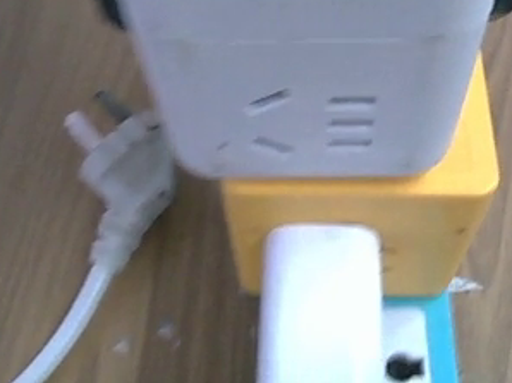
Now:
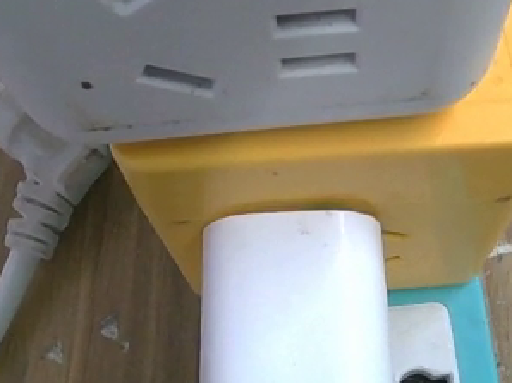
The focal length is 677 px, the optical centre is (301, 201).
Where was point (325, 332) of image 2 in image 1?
[342, 316]
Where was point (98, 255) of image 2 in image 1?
[158, 272]
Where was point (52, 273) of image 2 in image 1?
[121, 285]
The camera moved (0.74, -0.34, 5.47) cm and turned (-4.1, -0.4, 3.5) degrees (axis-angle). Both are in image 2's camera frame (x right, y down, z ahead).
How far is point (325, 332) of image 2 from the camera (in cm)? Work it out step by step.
In image 1: (342, 316)
Lens distortion: small
Without the rotation = (342, 316) rotated by (4.1, 0.4, -3.5) degrees = (352, 264)
Disparity in y = 264 − 332 = -68 px
Pixels from centre = 264 − 201 = 63 px
Depth = (focal length × move down − pixels from centre × move ahead) ÷ disparity = (677 × (-0.34) − 63 × 5.47) ÷ (-68) = (-230.18 − 344.61) ÷ (-68) = -574.79 ÷ (-68) = 8.5 cm
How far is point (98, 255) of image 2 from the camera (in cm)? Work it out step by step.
In image 1: (158, 272)
Lens distortion: small
Without the rotation = (158, 272) rotated by (4.1, 0.4, -3.5) degrees = (167, 232)
Disparity in x = 167 − 98 = 69 px
Pixels from centre = 167 − 301 = -134 px
Depth = (focal length × move right − pixels from centre × move ahead) ÷ disparity = (677 × 0.74 − (-134) × 5.47) ÷ 69 = (500.98 − (-732.98)) ÷ 69 = 1233.96 ÷ 69 = 17.9 cm
